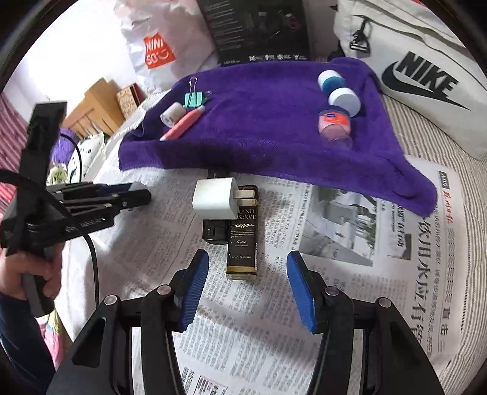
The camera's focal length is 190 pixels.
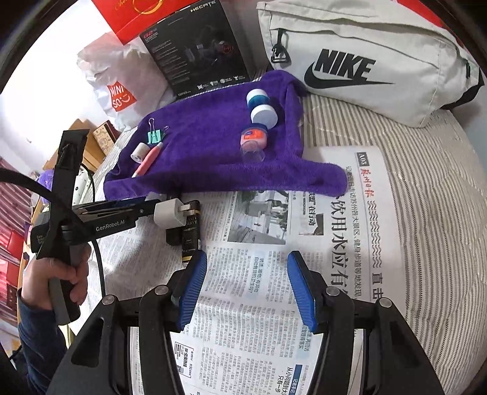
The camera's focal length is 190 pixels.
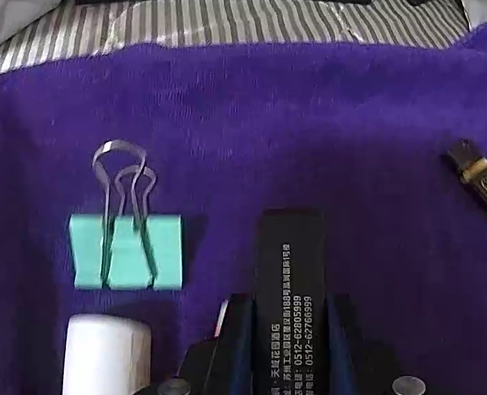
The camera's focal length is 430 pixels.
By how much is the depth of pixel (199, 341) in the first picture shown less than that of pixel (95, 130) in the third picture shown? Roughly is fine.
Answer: 6 cm
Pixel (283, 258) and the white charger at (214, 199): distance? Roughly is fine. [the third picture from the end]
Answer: about 7 cm
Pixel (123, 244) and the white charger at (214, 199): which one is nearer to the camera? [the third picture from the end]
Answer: the white charger at (214, 199)
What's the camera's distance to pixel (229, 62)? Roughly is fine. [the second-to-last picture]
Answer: about 32 cm
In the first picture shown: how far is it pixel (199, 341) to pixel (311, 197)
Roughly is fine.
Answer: about 15 cm
